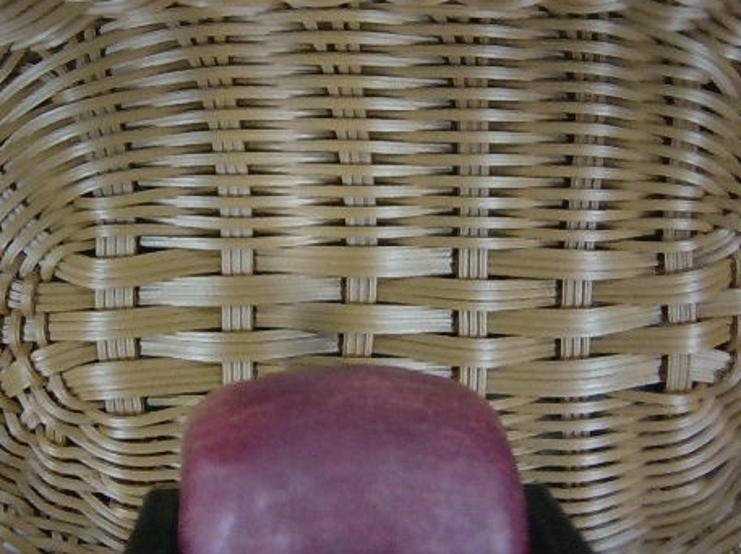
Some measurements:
(1) How far away is the red apple from the hand's fingertips? Answer in cm. Reply in plain English.
Solution: 3.4 cm, roughly.
